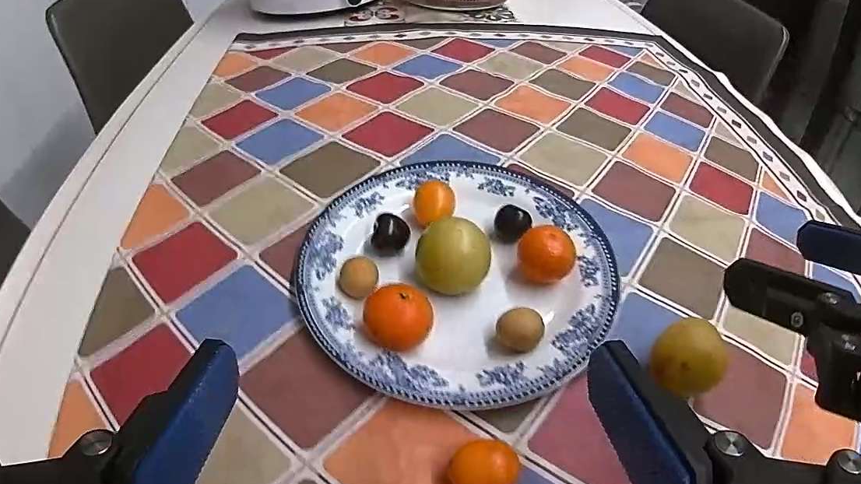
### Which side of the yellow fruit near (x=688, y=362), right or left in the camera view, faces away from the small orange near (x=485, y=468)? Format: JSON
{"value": "right"}

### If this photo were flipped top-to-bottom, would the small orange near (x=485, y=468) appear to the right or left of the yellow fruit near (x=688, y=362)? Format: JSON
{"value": "left"}

